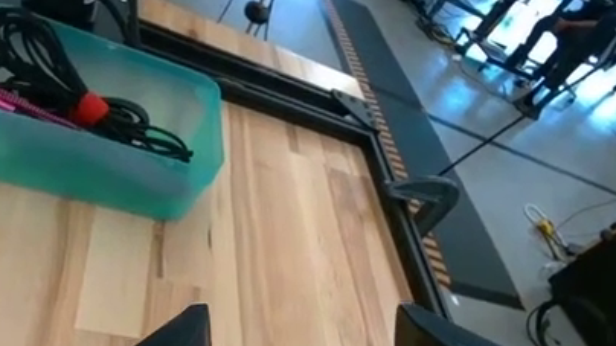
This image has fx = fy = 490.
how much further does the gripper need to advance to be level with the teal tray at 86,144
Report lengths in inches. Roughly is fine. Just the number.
9
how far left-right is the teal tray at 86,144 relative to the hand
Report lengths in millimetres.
129 left
